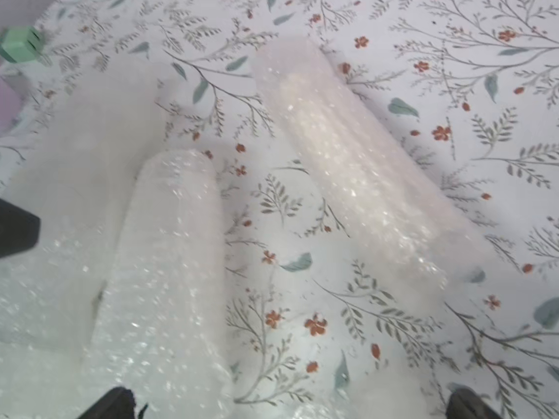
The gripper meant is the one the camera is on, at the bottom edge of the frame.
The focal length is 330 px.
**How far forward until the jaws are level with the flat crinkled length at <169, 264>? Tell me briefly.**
About 13 centimeters along the axis.

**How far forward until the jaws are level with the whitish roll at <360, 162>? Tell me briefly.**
About 18 centimeters along the axis.

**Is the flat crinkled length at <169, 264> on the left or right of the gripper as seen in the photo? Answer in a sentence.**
Pretty sure it's left.

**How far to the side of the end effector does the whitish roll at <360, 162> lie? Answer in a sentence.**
That's 5 centimeters right.

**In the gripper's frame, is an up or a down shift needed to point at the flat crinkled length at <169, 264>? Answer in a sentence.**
Shift down.

